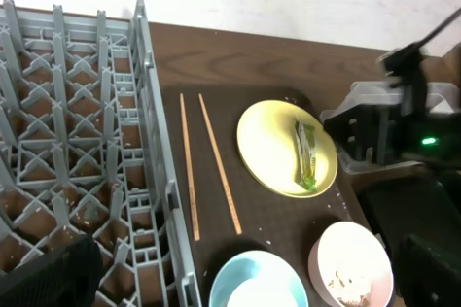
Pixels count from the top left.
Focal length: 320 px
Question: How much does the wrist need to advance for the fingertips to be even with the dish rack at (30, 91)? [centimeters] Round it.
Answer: 33 centimeters

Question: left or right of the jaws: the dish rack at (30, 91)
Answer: left

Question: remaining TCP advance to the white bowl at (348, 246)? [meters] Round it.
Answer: 0.27 meters

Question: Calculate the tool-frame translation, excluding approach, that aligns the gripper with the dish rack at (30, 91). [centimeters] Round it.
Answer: 28 centimeters left; 5 centimeters down

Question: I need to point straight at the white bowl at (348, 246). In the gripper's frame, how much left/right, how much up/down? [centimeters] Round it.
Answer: 15 centimeters right; 27 centimeters down

